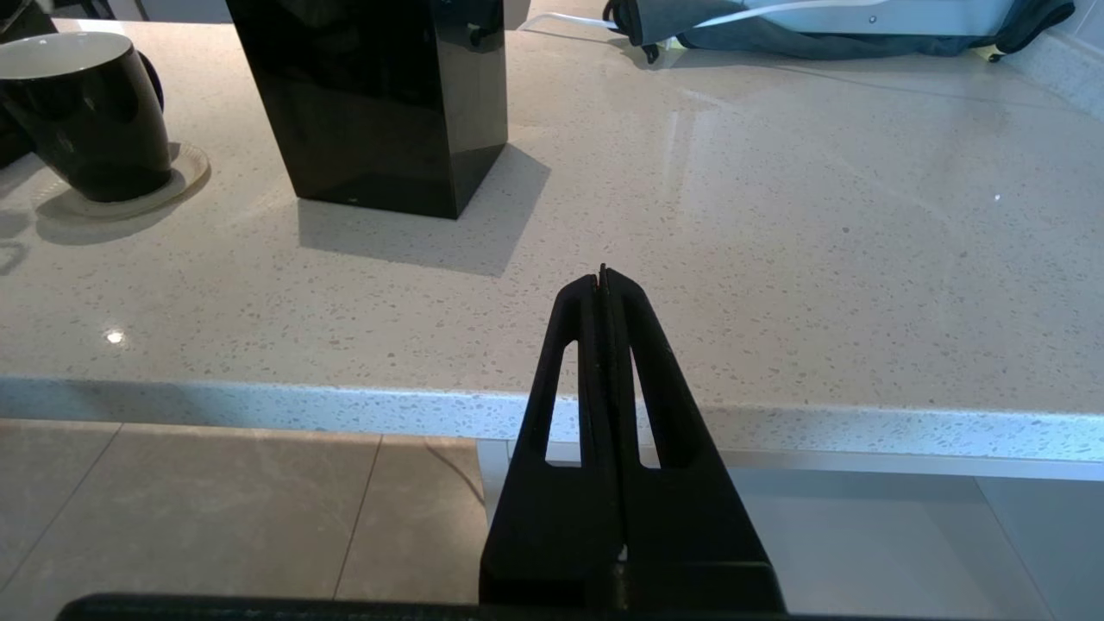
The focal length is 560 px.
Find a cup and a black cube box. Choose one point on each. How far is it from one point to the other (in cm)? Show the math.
Cup: at (82, 97), depth ≈ 35.3 cm
Black cube box: at (377, 72), depth ≈ 32.8 cm
Offset across the image ≈ 19.7 cm
Depth offset = 35.3 - 32.8 = 2.5 cm
Straight-line distance = sqrt(offset across the image^2 + depth offset^2) = sqrt(19.7^2 + 2.5^2) = 19.9 cm
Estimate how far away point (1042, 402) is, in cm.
28.0
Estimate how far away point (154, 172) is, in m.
0.408
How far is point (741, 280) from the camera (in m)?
0.348
